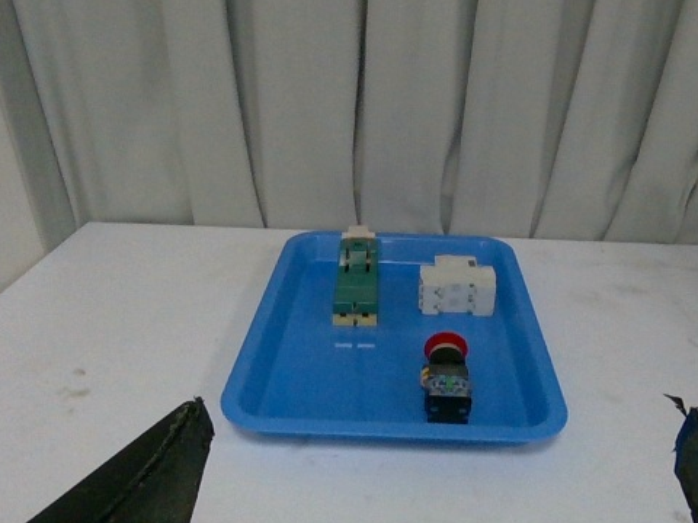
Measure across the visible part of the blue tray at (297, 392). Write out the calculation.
Real size ≈ 25.9 cm
Edge pixels: (249, 331), (545, 344)
Size in the image = sqrt((545 - 249)^2 + (344 - 331)^2) = 296 px
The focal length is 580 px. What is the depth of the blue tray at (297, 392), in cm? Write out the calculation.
Distance from the camera = focal length * real size / size in the image = 580 * 25.9 / 296 = 50.8 cm
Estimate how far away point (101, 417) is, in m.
0.464
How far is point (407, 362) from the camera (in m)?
0.526
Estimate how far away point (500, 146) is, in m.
0.668
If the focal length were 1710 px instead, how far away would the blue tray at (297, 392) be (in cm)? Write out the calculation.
Distance from the camera = focal length * real size / size in the image = 1710 * 25.9 / 296 = 149.6 cm
